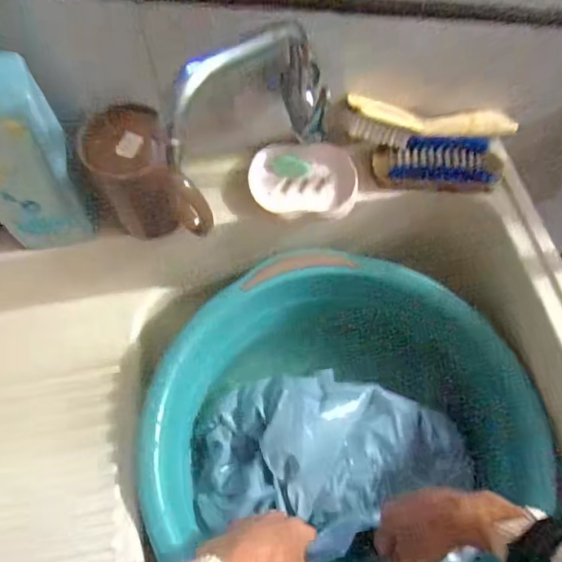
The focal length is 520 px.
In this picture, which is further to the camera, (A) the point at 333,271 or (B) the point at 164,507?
(A) the point at 333,271

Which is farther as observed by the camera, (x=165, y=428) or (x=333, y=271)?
(x=333, y=271)

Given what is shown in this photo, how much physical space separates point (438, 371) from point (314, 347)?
0.456 feet

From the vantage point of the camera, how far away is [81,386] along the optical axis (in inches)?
25.30

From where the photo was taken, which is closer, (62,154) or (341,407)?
(62,154)

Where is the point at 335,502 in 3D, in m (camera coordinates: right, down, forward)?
(0.056, 0.231, 0.545)

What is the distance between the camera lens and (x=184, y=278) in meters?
0.620

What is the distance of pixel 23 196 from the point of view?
1.496 ft

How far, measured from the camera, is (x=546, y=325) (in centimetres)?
49.6

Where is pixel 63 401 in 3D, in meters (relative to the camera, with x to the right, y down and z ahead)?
(-0.262, 0.145, 0.631)

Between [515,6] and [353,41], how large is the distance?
166 mm

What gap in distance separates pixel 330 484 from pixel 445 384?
0.530ft

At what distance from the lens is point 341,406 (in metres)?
0.545

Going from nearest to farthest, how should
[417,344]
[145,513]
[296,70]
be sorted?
[296,70], [145,513], [417,344]

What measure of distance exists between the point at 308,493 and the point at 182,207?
0.316m

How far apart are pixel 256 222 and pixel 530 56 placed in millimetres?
339

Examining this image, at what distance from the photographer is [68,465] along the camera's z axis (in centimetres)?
59.2

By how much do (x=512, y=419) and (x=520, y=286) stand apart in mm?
134

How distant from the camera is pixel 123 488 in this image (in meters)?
0.500

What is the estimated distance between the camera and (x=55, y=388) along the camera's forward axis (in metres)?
0.639

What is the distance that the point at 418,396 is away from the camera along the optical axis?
0.577 metres

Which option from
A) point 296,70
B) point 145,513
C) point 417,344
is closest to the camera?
point 296,70

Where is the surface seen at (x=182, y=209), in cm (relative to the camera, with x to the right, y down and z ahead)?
(-9.3, -6.8, 49.7)
